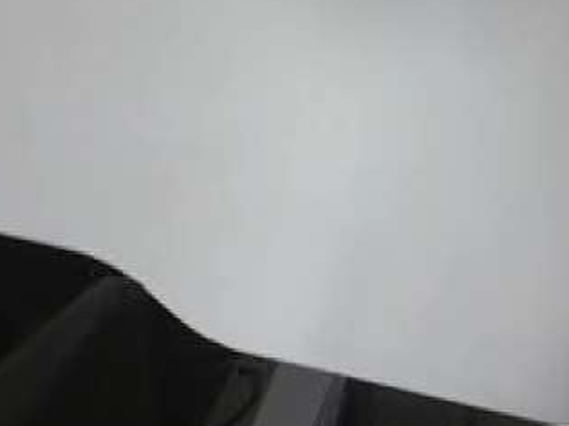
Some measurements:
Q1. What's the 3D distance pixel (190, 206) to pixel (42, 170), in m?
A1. 0.05 meters

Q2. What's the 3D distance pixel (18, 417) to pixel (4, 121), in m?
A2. 0.23 meters

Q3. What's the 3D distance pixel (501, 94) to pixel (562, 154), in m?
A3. 0.03 meters

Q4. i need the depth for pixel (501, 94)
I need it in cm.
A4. 27 centimeters

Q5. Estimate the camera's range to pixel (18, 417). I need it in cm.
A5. 9 centimeters

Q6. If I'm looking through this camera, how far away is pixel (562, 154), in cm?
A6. 27 centimeters

